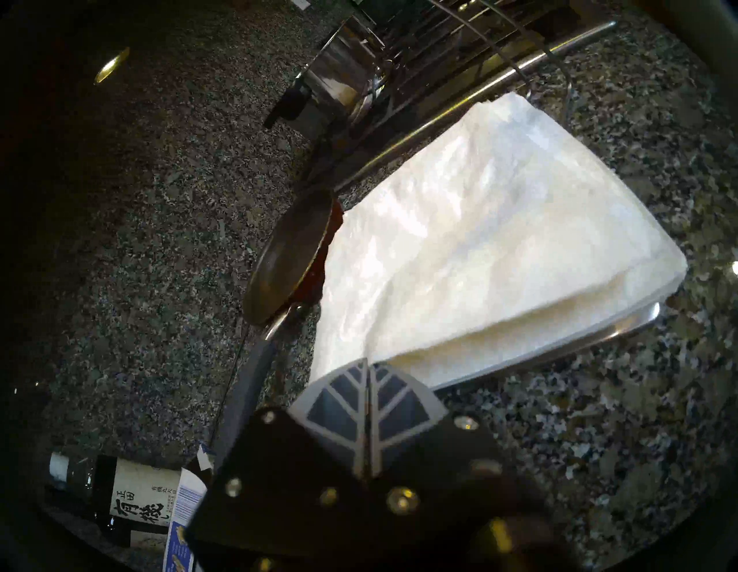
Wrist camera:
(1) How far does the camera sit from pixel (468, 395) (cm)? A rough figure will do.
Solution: About 15 centimeters
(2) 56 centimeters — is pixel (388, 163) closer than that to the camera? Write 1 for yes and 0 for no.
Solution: 1
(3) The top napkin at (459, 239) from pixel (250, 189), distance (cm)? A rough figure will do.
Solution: About 48 centimeters
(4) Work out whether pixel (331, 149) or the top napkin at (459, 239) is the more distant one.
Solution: Pixel (331, 149)
